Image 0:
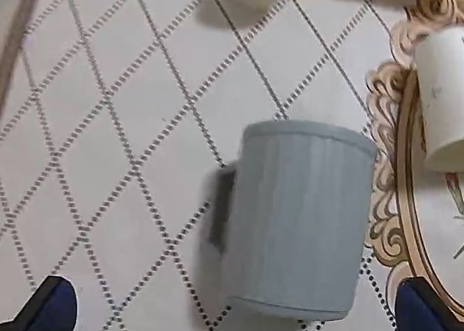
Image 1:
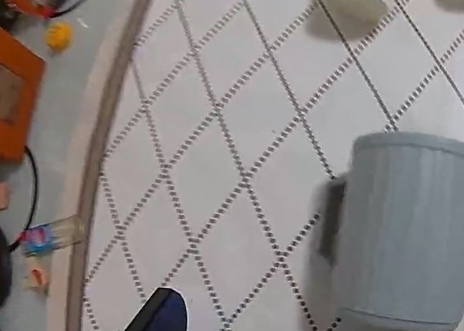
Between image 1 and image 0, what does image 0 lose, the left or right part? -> left
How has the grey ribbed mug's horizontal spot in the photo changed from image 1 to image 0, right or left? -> left
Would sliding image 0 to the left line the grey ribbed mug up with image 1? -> no
